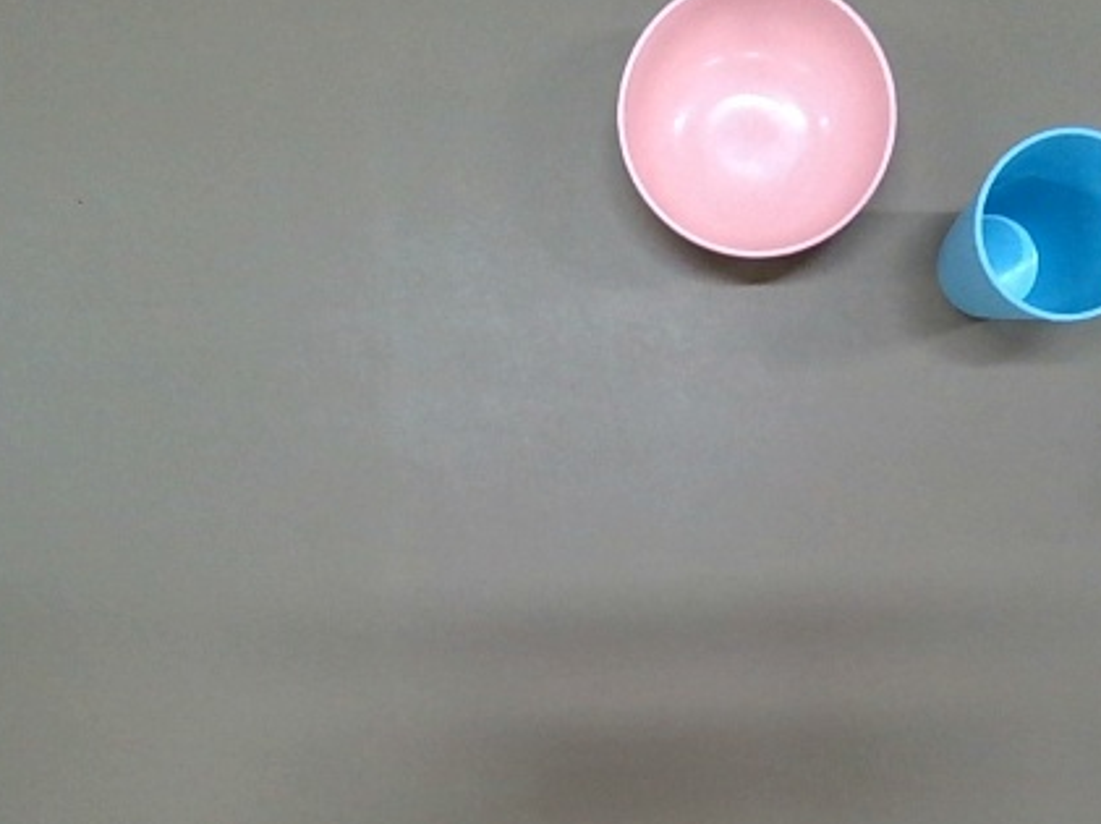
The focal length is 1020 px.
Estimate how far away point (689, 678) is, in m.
0.56
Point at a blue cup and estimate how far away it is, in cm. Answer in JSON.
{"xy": [1055, 241], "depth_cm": 51.6}
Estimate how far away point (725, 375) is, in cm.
55.1
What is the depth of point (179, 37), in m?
0.54
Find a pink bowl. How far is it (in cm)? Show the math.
Pixel: (757, 85)
Edges: (658, 213), (856, 15)
Size in the image = √((856 − 658)² + (213 − 15)²) = 280 px
Physical size ≈ 13.1 cm
Distance = focal length × physical size ÷ size in the image = 1020 × 13.1 ÷ 280 = 47.7 cm
